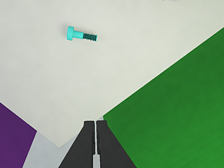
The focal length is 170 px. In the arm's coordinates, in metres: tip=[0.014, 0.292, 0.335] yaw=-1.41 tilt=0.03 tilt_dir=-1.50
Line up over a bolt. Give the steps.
Bolt: at (79, 35)
Where the gripper would land: (89, 40)
Error right in the image ≈ -0.021 m
Error up in the image ≈ 0.017 m
Image right, in the arm's axes = (cos(yaw), sin(yaw)) = (cos(-1.41), sin(-1.41)) = (0.160, -0.987)
Image up, in the arm's axes = (-sin(yaw), cos(yaw)) = (0.987, 0.160)
Move = error right × image right + error up × image up = -0.021 × (0.160, -0.987) + 0.017 × (0.987, 0.160) = (0.013, 0.023) m
New position = tip + move = (0.014, 0.292) + (0.013, 0.023) = (0.027, 0.315) m
Length of the move = √(0.013² + 0.023²) = 0.026 m
Lined up before moving (within 0.02 m)? 0.026 ≥ 0.02, so no
